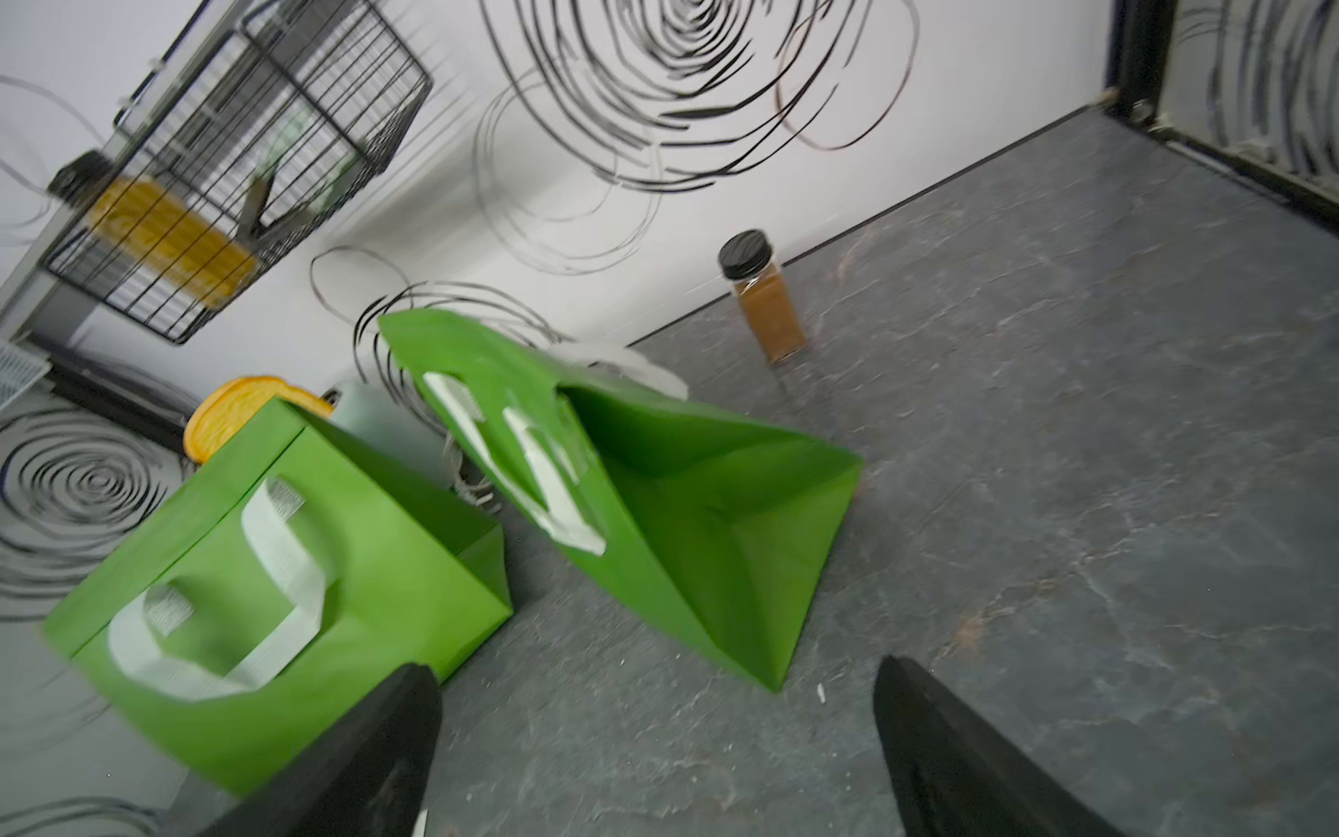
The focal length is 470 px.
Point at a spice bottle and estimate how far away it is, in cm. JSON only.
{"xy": [750, 271], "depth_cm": 37.0}
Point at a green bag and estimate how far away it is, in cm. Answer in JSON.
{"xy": [360, 582], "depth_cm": 36.3}
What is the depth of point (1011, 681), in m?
0.230
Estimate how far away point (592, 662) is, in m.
0.360
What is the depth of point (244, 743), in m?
0.351
